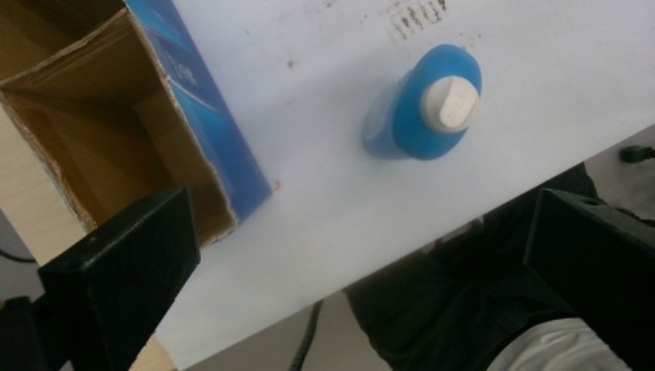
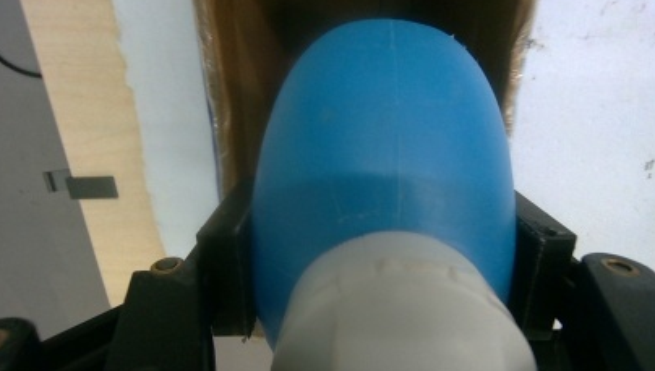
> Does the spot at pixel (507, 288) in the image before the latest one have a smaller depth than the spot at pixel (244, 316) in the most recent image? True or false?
False.
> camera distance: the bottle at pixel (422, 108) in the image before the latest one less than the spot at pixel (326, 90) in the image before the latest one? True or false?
True.
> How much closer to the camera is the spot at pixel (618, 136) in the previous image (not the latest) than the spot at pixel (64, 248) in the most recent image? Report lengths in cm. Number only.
69.7
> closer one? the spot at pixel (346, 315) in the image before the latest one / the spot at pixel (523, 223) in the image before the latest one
spot at pixel (523, 223) in the image before the latest one
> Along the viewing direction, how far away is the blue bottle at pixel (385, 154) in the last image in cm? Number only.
7.1
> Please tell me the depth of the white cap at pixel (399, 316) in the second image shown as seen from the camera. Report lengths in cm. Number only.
5.0
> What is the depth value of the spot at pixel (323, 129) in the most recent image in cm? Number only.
7.5
